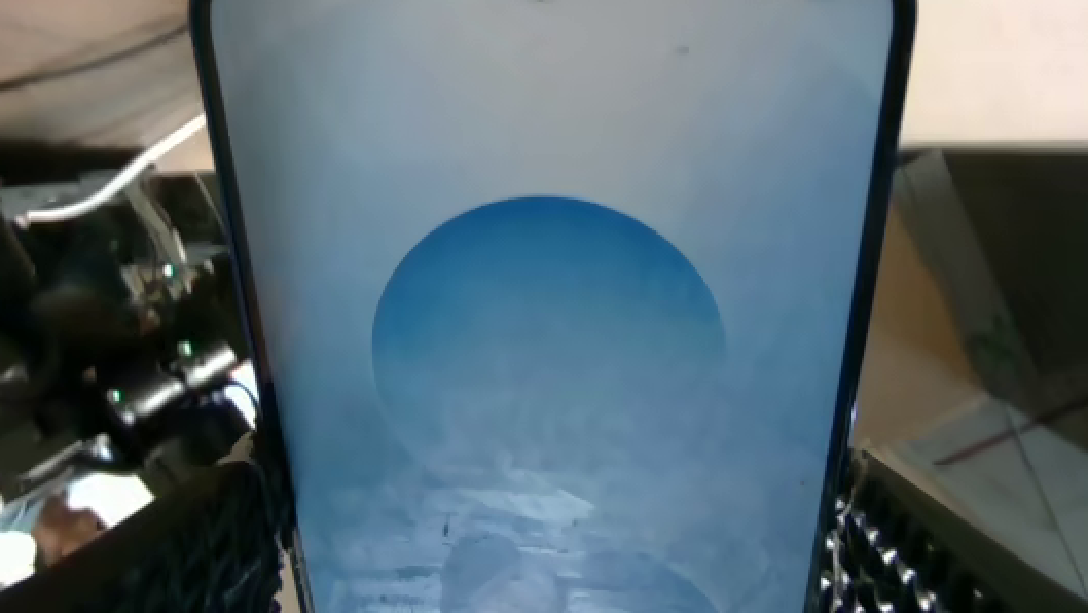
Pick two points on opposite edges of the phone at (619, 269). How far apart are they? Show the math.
Physical size ≈ 7.7 cm
Edges: (239, 272), (875, 267)
Apparent size = √((875 - 239)² + (272 - 267)²) = 636 px
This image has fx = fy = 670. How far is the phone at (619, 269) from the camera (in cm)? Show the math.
Depth = focal length × physical size / apparent size = 670 × 7.7 / 636 = 8.1 cm
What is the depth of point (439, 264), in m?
0.081
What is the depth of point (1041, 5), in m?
0.519
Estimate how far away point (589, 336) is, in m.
0.084
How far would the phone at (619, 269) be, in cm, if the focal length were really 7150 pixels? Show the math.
Depth = focal length × physical size / apparent size = 7150 × 7.7 / 636 = 86.6 cm
